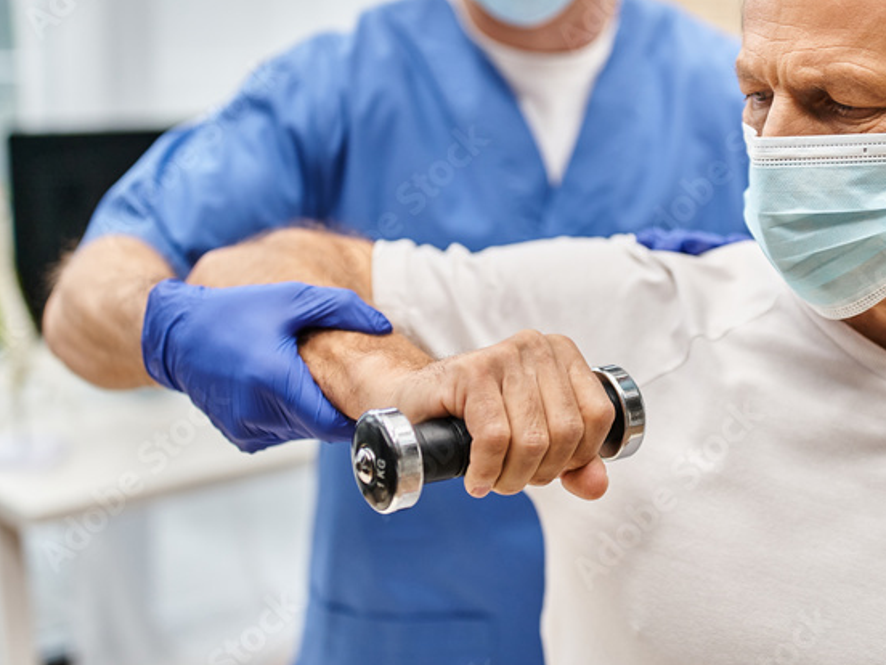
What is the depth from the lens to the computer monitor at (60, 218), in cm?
233.8
